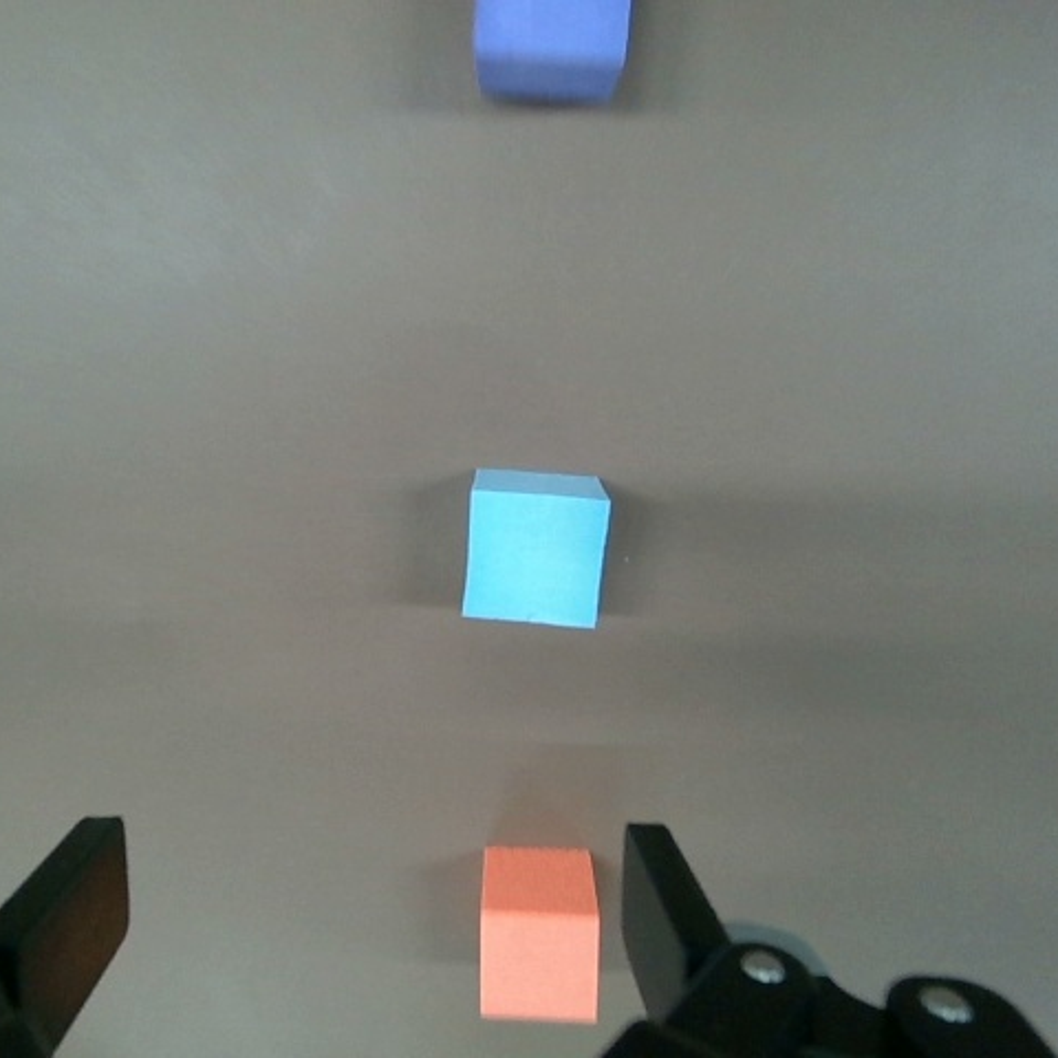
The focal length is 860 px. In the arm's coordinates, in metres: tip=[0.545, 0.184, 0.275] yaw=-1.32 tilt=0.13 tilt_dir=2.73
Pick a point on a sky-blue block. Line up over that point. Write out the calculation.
Sky-blue block: pixel (538, 527)
Spot straight below the gripper: (458, 526)
Error right in the picture ≈ 0.038 m
Error up in the picture ≈ 0.013 m
Picture right, in the arm's axes = (cos(yaw), sin(yaw)) = (cos(-1.32), sin(-1.32)) = (0.248, -0.969)
Picture up, in the arm's axes = (-sin(yaw), cos(yaw)) = (0.969, 0.248)
Move = error right × picture right + error up × picture up = 0.038 × (0.248, -0.969) + 0.013 × (0.969, 0.248) = (0.022, -0.034) m
Target = tip + move = (0.545, 0.184) + (0.022, -0.034) = (0.567, 0.150) m
Distance to move = √(0.022² + (-0.034)²) = 0.040 m
Lined up to begin with (within 0.02 m)? 0.040 ≥ 0.02, so no
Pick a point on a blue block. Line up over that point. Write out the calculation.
Blue block: pixel (538, 49)
Spot straight below the gripper: (458, 526)
Error right in the picture ≈ 0.036 m
Error up in the picture ≈ 0.205 m
Picture right, in the arm's axes = (cos(yaw), sin(yaw)) = (cos(-1.32), sin(-1.32)) = (0.248, -0.969)
Picture up, in the arm's axes = (-sin(yaw), cos(yaw)) = (0.969, 0.248)
Move = error right × picture right + error up × picture up = 0.036 × (0.248, -0.969) + 0.205 × (0.969, 0.248) = (0.208, 0.016) m
Target = tip + move = (0.545, 0.184) + (0.208, 0.016) = (0.753, 0.200) m
Distance to move = √(0.208² + 0.016²) = 0.209 m
Lined up to begin with (within 0.02 m)? 0.209 ≥ 0.02, so no
